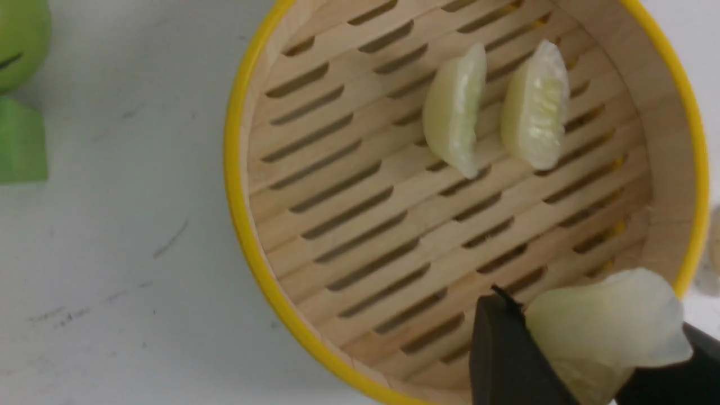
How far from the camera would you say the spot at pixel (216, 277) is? 27 centimetres
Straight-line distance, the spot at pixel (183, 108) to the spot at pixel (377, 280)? 14 centimetres
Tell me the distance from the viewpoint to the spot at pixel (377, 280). 25 centimetres
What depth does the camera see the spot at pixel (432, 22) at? 27 centimetres
